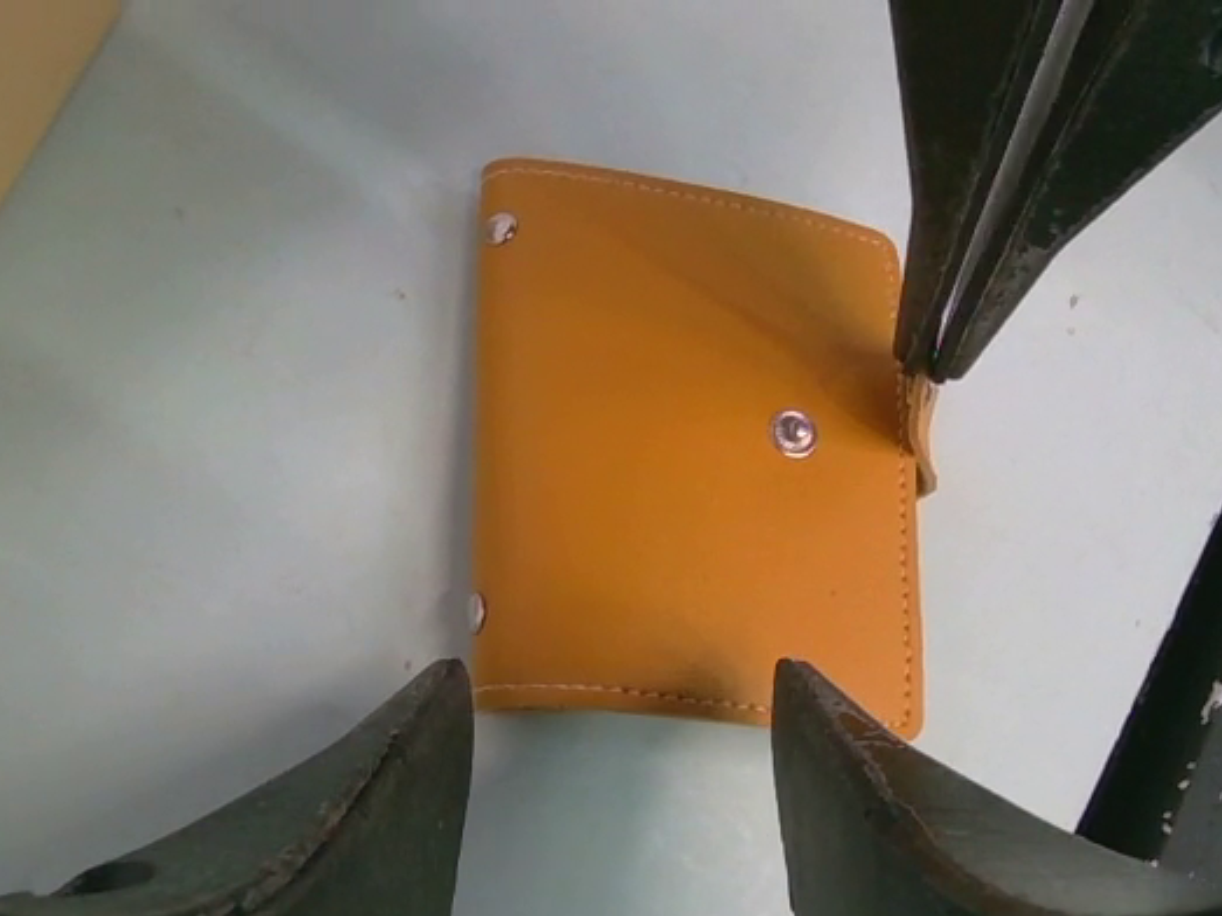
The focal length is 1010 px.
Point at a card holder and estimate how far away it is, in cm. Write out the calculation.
Position in the image: (690, 386)
Opposite edges: (478, 445), (910, 450)
Apparent size = √((910 − 478)² + (450 − 445)²) = 432 px
Actual size ≈ 7.6 cm
Depth = focal length × actual size / apparent size = 1010 × 7.6 / 432 = 17.8 cm
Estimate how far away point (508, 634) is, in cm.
15.6
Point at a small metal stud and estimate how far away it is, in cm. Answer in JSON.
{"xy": [795, 433], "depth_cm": 17.4}
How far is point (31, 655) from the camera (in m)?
0.149
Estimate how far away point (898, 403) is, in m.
0.183
